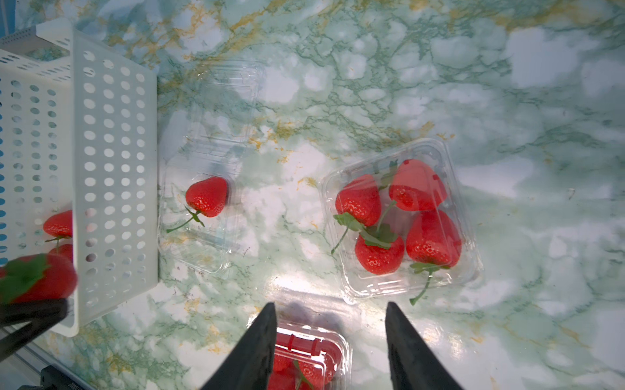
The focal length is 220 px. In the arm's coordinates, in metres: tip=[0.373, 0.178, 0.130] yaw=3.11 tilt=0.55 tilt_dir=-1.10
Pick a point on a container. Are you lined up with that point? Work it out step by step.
Container: at (363, 285)
Where the gripper would land: (355, 258)
Error right in the image ~ 0.002 m
Error up in the image ~ -0.032 m
Image right, in the arm's axes = (cos(yaw), sin(yaw)) = (cos(3.11), sin(3.11)) = (-1.000, 0.032)
Image up, in the arm's axes = (-sin(yaw), cos(yaw)) = (-0.032, -1.000)
Move = error right * image right + error up * image up = 0.002 * (-1.000, 0.032) + (-0.032) * (-0.032, -1.000) = (-0.001, 0.032) m
Goal = tip + move = (0.373, 0.178) + (-0.001, 0.032) = (0.372, 0.210) m
Length of the move = sqrt((-0.001)**2 + 0.032**2) = 0.032 m
Lined up (within 0.02 m)? 0.032 >= 0.02, so no
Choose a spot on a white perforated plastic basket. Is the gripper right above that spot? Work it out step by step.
White perforated plastic basket: at (79, 102)
Where the gripper would land: (355, 258)
Error right in the image ~ -0.262 m
Error up in the image ~ 0.131 m
Image right, in the arm's axes = (cos(yaw), sin(yaw)) = (cos(3.11), sin(3.11)) = (-1.000, 0.032)
Image up, in the arm's axes = (-sin(yaw), cos(yaw)) = (-0.032, -1.000)
Move = error right * image right + error up * image up = -0.262 * (-1.000, 0.032) + 0.131 * (-0.032, -1.000) = (0.258, -0.139) m
Goal = tip + move = (0.373, 0.178) + (0.258, -0.139) = (0.631, 0.039) m
Length of the move = sqrt(0.258**2 + (-0.139)**2) = 0.293 m
Lined up (within 0.02 m)? 0.293 >= 0.02, so no
